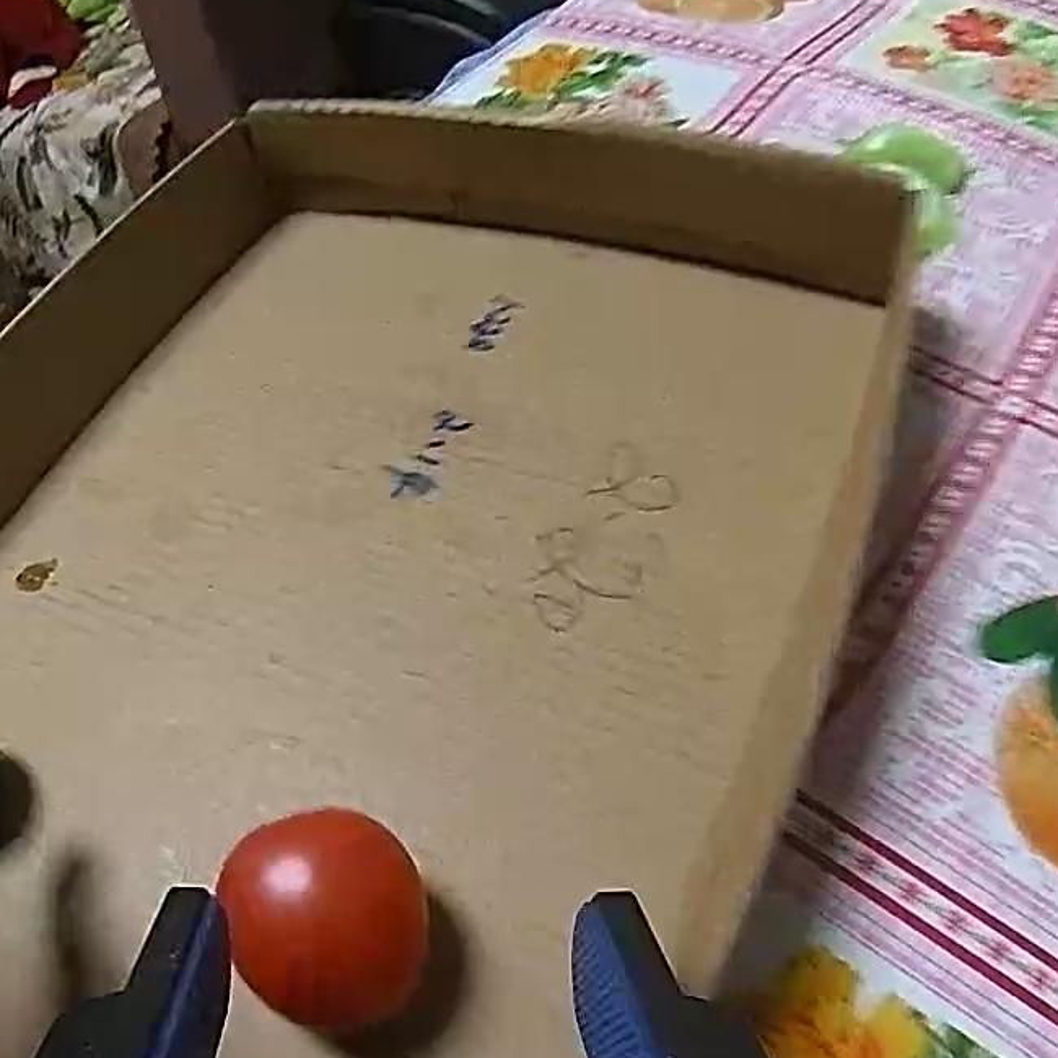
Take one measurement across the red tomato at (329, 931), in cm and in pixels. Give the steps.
Physical size ≈ 3.5 cm
Edges: (302, 812), (353, 1033)
Size in pixels = √((353 - 302)² + (1033 - 812)²) = 227 px
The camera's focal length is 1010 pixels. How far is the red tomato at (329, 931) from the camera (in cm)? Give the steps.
Depth = focal length × physical size / size in pixels = 1010 × 3.5 / 227 = 15.6 cm
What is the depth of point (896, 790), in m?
0.163
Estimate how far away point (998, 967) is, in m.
0.140
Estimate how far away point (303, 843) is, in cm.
15.0
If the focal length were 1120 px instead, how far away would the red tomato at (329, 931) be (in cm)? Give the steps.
Depth = focal length × physical size / size in pixels = 1120 × 3.5 / 227 = 17.3 cm
